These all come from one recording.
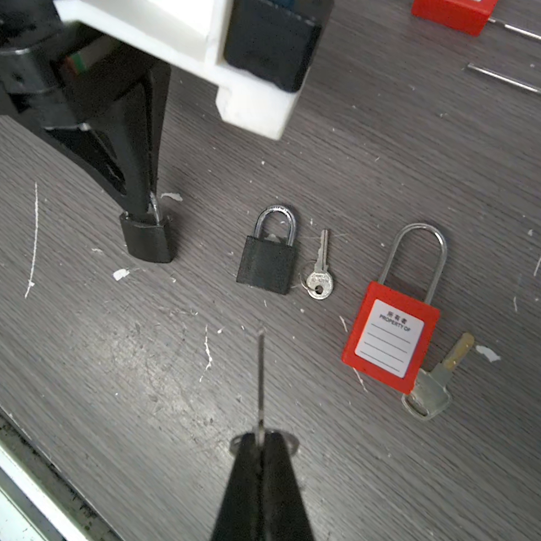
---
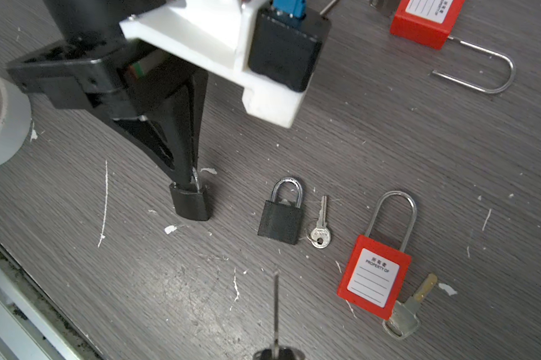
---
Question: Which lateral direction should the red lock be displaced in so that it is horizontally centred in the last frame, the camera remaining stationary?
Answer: Left.

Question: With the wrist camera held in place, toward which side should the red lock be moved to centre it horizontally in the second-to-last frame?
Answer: Left.

